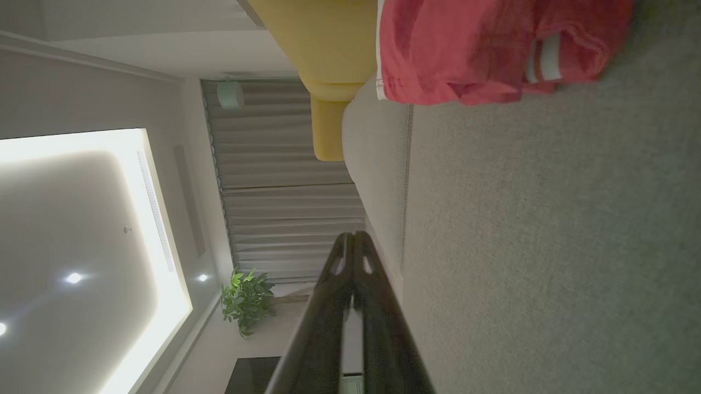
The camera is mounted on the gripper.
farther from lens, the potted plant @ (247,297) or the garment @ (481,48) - The potted plant.
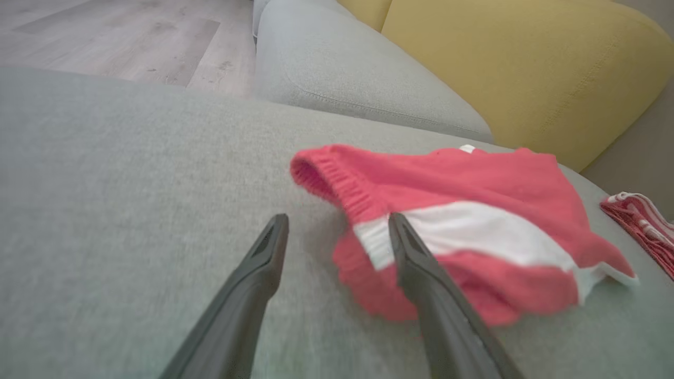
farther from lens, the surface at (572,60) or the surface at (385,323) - The surface at (572,60).
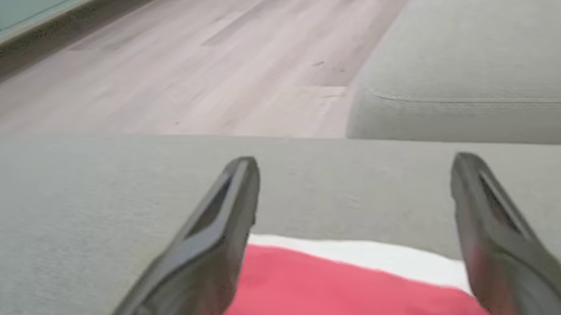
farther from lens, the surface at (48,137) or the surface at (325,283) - The surface at (48,137).
